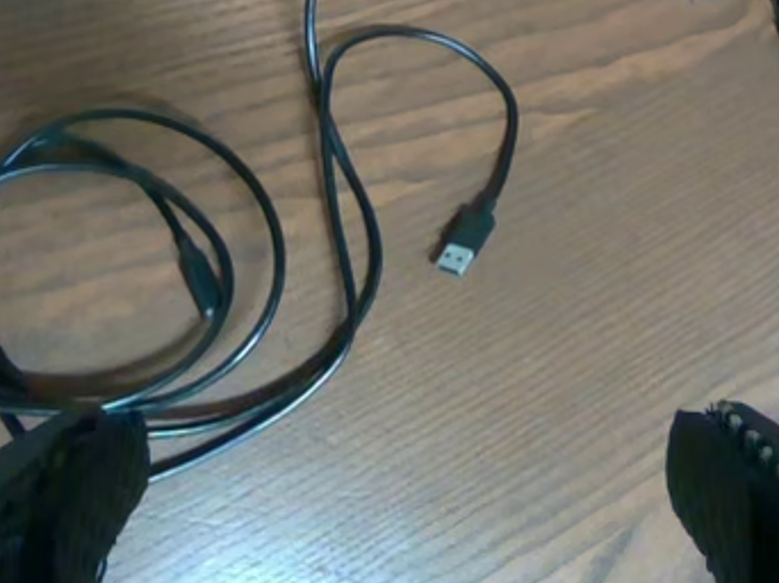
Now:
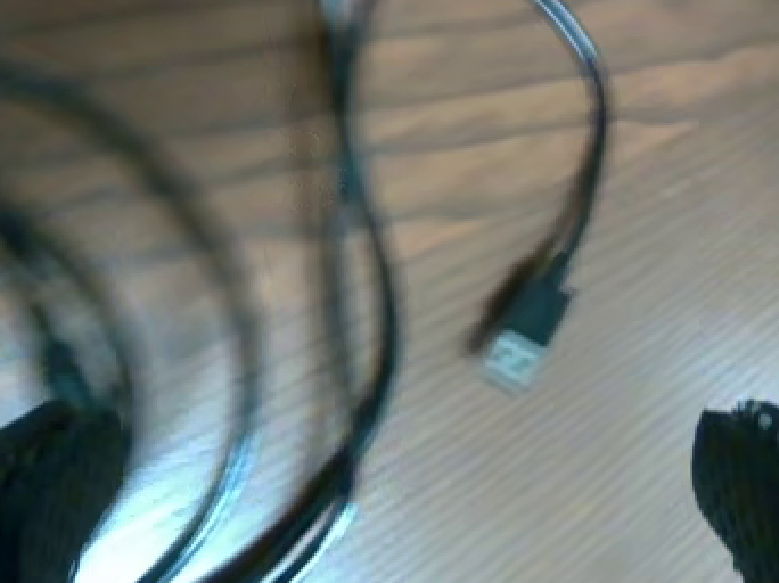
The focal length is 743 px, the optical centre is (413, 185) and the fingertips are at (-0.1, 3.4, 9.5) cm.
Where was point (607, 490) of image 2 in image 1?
[555, 352]
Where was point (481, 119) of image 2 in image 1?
[424, 122]
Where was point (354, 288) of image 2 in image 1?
[349, 222]
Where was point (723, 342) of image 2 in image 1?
[646, 255]
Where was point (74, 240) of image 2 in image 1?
[186, 196]
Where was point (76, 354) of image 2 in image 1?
[205, 257]
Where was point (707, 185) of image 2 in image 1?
[612, 149]
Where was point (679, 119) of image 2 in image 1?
[580, 108]
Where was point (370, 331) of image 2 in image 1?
[361, 247]
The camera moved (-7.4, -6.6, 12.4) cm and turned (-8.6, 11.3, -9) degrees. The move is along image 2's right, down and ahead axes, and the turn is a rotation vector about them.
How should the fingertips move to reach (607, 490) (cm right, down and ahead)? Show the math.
In image 1: (555, 352)
Lens distortion: small
Corrected for the turn = (555, 352) rotated by (8.6, -11.3, 9) degrees = (387, 244)
Disparity in y = 244 - 490 = -246 px
Pixels from centre = 244 - 185 = 59 px
Depth = (focal length * move down - pixels from centre * move ahead) / disparity = (743 * (-6.6) - 59 * 12.4) / (-246) = (-4903.8 - 731.6) / (-246) = -5635.4 / (-246) = 22.9 cm
Right of the camera = (x - centre x) * depth / focal length = (607 - 413) * 22.9 / 743 = 6.0 cm
Down from the camera = (y - centre y) * depth / focal length = (490 - 185) * 22.9 / 743 = 9.4 cm
From the fingertips = (right, down, depth) - fingertips = (6.0, 9.4, 22.9) - (-0.1, 3.4, 9.5) = (6.1, 6.0, 13.4) cm
If I closed now, would that point be between the fingertips? no
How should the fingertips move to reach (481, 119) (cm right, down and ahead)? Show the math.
In image 1: (424, 122)
Lens distortion: small
Corrected for the turn = (424, 122) rotated by (8.6, -11.3, 9) degrees = (294, -4)
Disparity in x = 294 - 481 = -187 px
Pixels from centre = 294 - 413 = -119 px
Depth = (focal length * move right - pixels from centre * move ahead) / disparity = (743 * (-7.4) - (-119) * 12.4) / (-187) = (-5498.2 - (-1475.6)) / (-187) = -4022.6 / (-187) = 21.5 cm
Right of the camera = (x - centre x) * depth / focal length = (481 - 413) * 21.5 / 743 = 2.0 cm
Down from the camera = (y - centre y) * depth / focal length = (119 - 185) * 21.5 / 743 = -1.9 cm
From the fingertips = (right, down, depth) - fingertips = (2.0, -1.9, 21.5) - (-0.1, 3.4, 9.5) = (2.1, -5.3, 12.0) cm
If I closed now, would that point be between the fingertips? no
